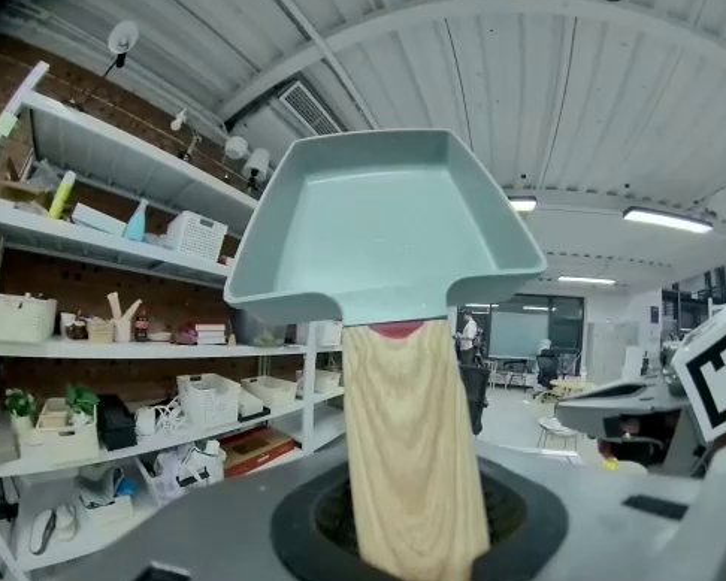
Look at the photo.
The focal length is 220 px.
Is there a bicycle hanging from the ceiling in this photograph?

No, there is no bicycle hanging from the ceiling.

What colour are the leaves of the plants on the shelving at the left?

The leaves of the plants are green.

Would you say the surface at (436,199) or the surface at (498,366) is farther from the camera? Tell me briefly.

That would be the surface at (498,366).

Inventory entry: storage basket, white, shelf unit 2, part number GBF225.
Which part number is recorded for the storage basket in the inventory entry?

The part number recorded for the storage basket is GBF225.

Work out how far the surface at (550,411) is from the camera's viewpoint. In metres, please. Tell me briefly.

2.73 meters, roughly.

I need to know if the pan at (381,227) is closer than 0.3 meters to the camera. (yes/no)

Yes

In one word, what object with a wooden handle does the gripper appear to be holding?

Pan

